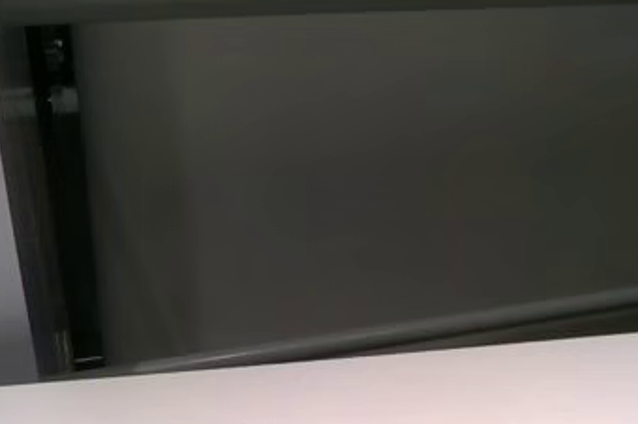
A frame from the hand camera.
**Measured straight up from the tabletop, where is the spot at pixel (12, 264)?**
around 2.4in

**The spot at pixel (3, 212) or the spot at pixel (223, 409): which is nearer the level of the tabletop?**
the spot at pixel (223, 409)

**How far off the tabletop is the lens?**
around 8.3in

